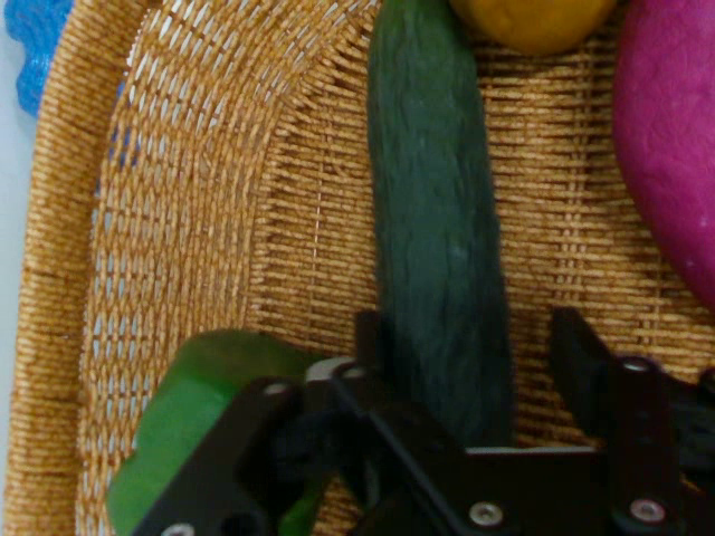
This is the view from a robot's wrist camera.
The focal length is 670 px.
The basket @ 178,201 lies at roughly 0.264 metres from the camera.
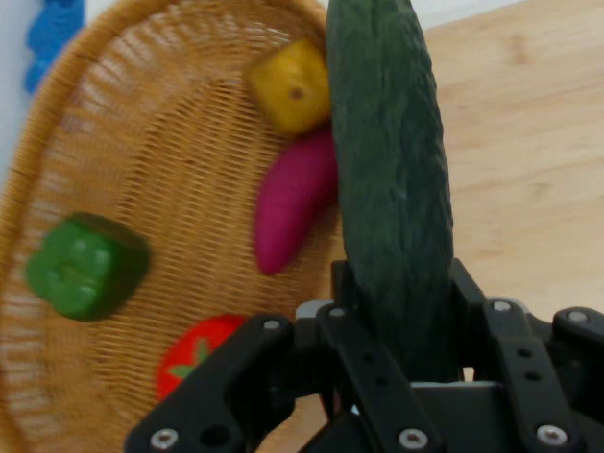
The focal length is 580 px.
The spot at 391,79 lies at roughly 0.164 metres from the camera.
